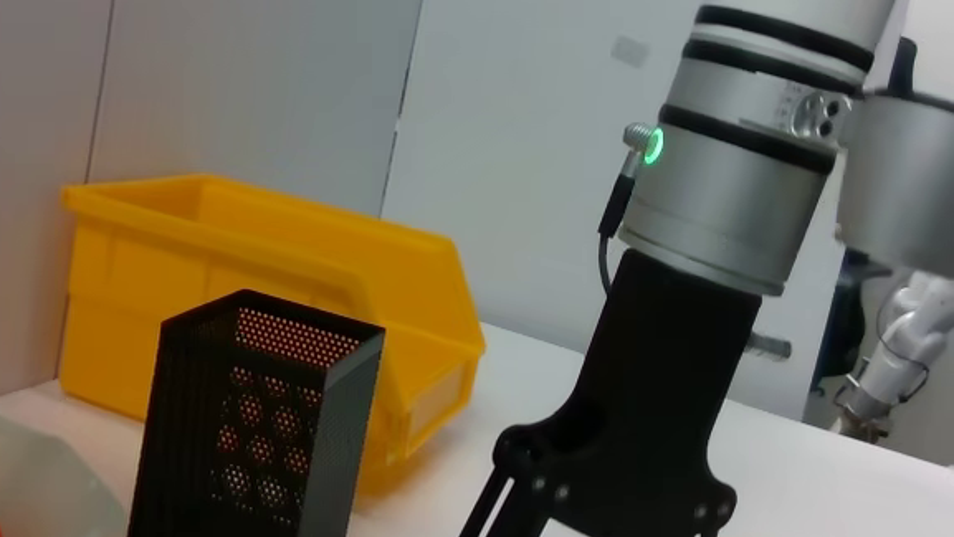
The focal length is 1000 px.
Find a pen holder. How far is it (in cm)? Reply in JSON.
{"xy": [265, 380], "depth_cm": 38.6}
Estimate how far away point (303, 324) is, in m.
0.457
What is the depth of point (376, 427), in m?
0.502
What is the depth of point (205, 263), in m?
0.530
